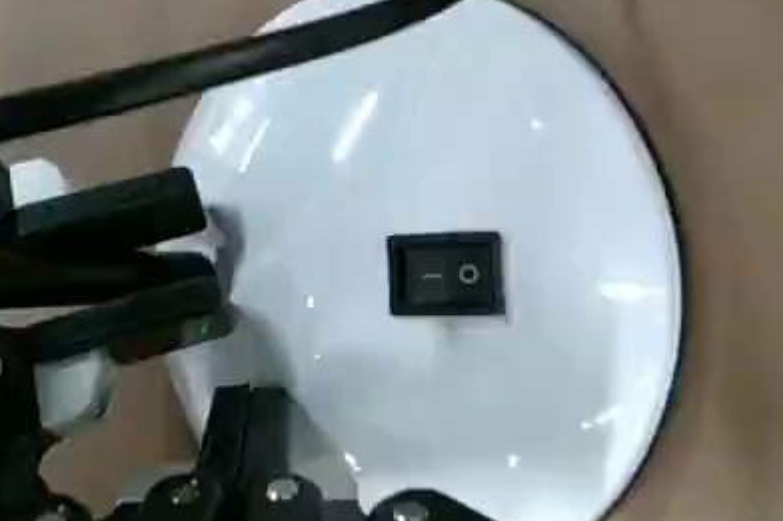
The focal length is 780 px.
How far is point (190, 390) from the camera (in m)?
0.201
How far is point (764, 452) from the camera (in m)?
0.131
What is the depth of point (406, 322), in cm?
16.6
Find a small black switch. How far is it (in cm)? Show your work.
Position in the image: (446, 276)
Edge pixels: (391, 277), (500, 272)
Apparent span = sqrt((500 - 391)**2 + (277 - 272)**2) = 109 px
Physical span ~ 2.4 cm
Depth = focal length * physical span / apparent span = 780 * 2.4 / 109 = 17.2 cm
